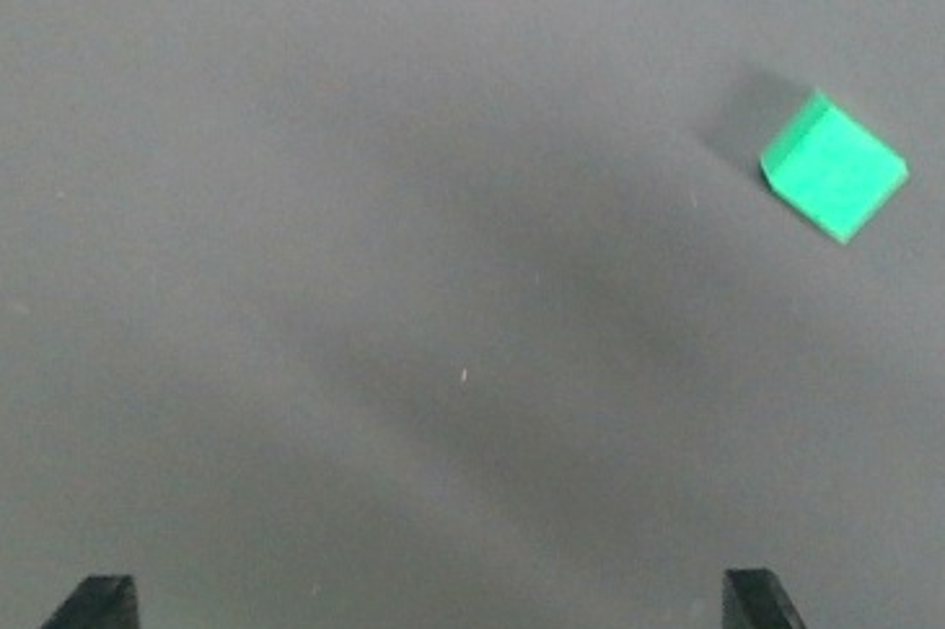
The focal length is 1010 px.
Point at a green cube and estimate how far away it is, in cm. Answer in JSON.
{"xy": [827, 164], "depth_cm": 38.5}
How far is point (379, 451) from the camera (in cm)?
47.2
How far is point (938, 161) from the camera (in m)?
0.40
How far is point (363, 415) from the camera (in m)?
0.47
